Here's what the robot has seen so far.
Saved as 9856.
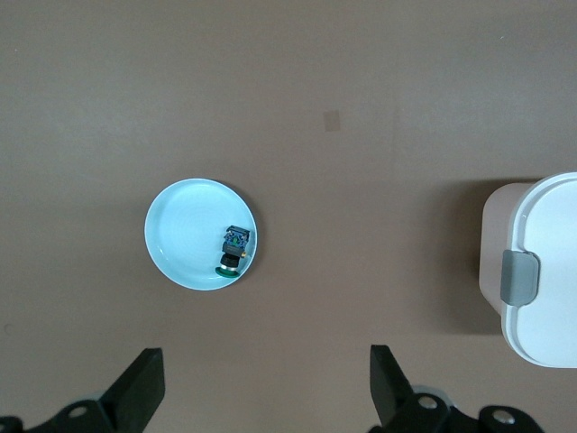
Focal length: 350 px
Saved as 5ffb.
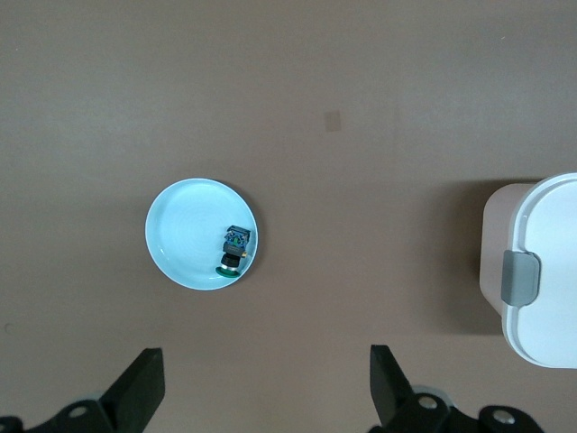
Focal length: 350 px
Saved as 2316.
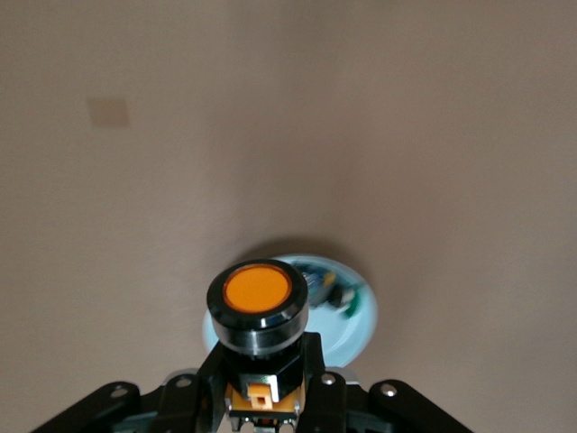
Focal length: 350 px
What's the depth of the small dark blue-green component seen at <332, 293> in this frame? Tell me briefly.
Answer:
35.6 cm.
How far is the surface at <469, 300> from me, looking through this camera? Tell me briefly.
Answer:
41.5 cm.
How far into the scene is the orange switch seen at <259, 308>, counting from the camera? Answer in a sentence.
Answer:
I'd estimate 11.7 cm.
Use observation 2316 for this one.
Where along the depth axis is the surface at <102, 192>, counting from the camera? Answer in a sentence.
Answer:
It's 30.6 cm away.
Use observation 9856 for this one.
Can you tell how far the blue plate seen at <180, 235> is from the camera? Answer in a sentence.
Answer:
That's 58.1 cm.
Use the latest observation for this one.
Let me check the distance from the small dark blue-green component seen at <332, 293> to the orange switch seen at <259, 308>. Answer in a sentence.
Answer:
They're about 24.9 cm apart.
